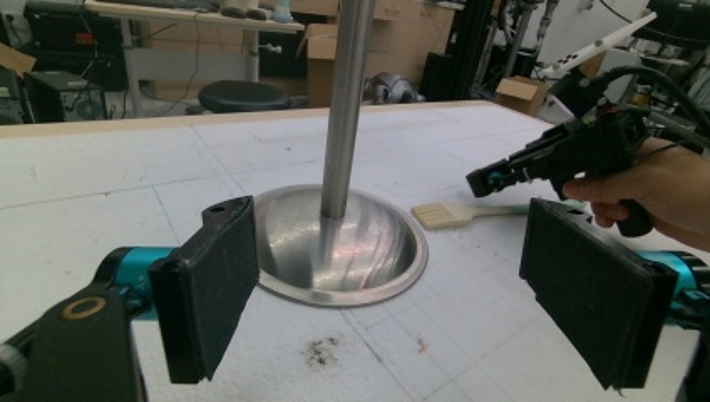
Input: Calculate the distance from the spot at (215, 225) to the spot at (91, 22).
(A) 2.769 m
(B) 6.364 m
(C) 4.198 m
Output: A
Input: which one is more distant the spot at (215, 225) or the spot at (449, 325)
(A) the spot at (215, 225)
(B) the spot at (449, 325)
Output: B
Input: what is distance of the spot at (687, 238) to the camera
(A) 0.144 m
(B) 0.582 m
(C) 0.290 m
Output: C
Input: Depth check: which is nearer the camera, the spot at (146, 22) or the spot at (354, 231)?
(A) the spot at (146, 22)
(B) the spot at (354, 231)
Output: B
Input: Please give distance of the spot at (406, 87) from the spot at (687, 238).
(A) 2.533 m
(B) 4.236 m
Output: A
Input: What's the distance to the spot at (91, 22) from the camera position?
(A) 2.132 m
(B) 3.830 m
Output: A
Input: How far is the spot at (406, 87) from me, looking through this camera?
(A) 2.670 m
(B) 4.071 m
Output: A
